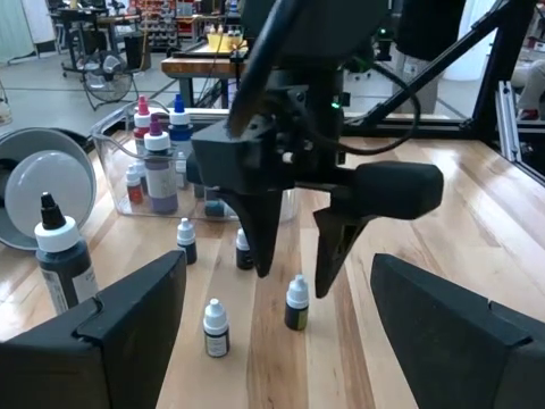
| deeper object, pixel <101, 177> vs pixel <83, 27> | pixel <83, 27> |
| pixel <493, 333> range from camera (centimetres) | 6.3 |
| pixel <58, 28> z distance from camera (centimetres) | 475.6 |
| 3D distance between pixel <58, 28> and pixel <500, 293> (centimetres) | 590.5 |
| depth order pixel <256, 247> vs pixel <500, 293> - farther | pixel <500, 293> |
